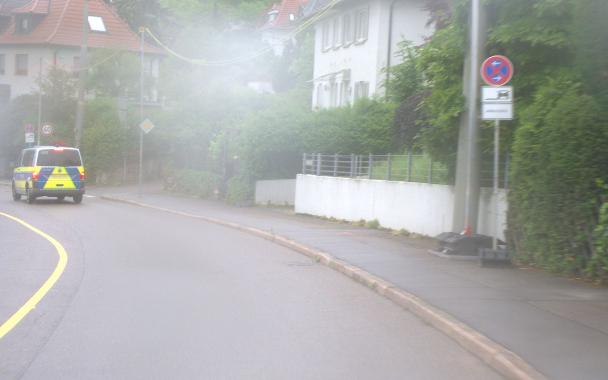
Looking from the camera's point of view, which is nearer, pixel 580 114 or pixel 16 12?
pixel 580 114

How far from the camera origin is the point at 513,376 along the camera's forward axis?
7.70 metres

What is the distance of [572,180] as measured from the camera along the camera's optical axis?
47.3ft

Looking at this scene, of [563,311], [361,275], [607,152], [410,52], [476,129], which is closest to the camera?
[563,311]

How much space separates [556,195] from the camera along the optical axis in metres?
14.2

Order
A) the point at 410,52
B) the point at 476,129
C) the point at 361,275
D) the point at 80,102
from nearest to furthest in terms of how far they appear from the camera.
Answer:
the point at 361,275 → the point at 476,129 → the point at 410,52 → the point at 80,102

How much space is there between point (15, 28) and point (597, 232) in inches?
2697

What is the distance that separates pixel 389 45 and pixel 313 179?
12.0 metres

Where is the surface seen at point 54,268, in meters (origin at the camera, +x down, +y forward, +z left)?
(1.21, 16.04, 3.66)

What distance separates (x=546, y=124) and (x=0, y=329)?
8.28 m

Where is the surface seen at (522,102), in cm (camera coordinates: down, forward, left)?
(-116, 1504, -306)

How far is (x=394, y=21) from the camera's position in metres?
39.3

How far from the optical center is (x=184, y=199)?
37.7 m

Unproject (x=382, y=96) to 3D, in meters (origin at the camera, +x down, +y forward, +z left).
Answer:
(-2.81, 34.27, -2.54)

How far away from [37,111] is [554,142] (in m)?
42.1

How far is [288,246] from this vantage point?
1939cm

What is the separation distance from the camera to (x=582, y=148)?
1330 cm

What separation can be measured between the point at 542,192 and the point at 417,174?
6.80 m

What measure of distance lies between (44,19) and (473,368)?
68.1 meters

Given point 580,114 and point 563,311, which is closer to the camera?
point 563,311

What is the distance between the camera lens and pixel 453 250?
16103mm

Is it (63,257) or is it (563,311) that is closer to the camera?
(563,311)

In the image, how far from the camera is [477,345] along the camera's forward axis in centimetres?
878
